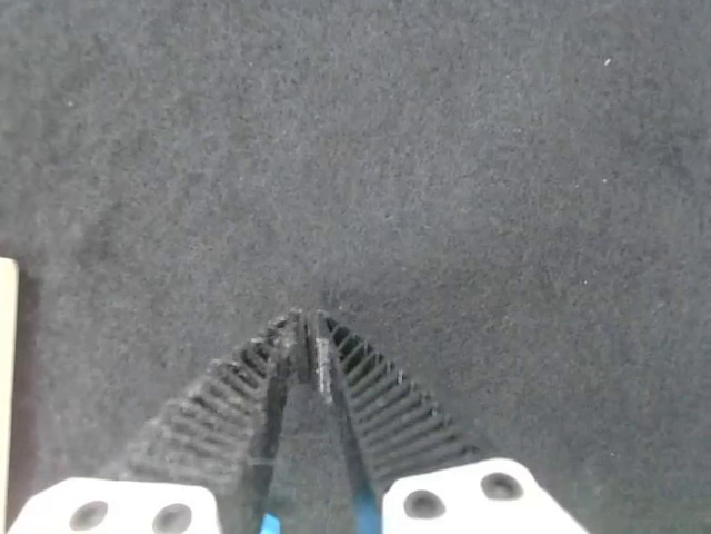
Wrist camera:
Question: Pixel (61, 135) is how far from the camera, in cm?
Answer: 12 centimeters

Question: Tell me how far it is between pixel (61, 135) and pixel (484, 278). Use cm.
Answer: 11 centimeters

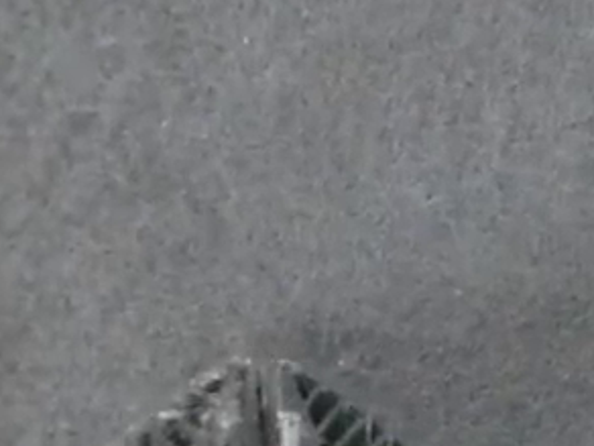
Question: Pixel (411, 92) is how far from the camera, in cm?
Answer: 13 centimeters

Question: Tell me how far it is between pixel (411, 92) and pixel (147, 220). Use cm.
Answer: 4 centimeters

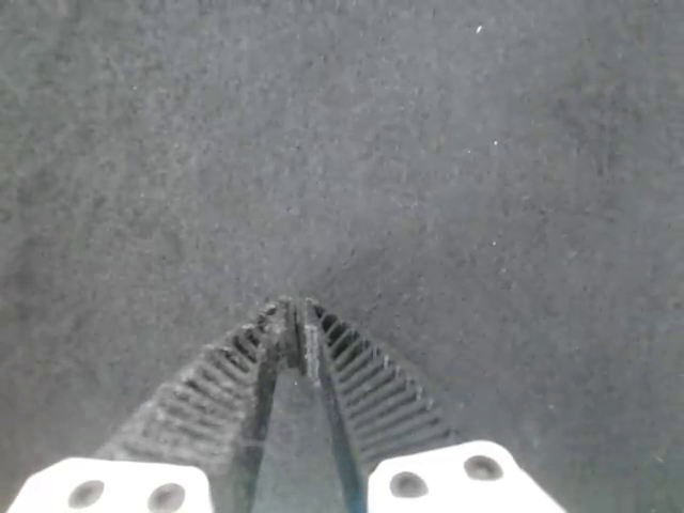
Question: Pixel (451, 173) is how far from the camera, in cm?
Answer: 13 centimeters

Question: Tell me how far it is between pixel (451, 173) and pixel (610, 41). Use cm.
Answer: 6 centimeters

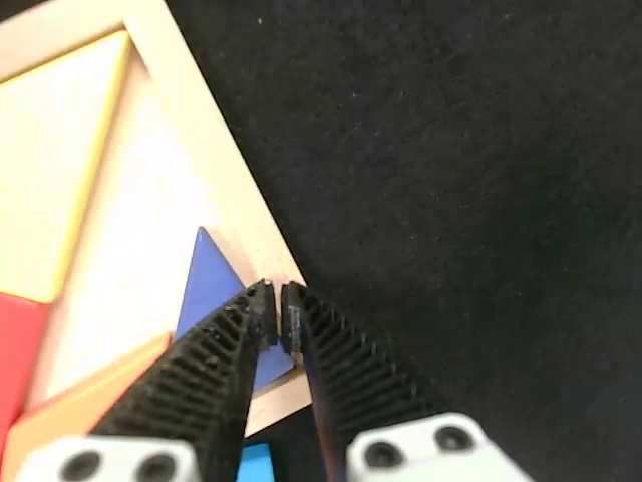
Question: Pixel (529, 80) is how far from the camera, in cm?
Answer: 14 centimeters

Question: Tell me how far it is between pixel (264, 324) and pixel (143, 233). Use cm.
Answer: 4 centimeters

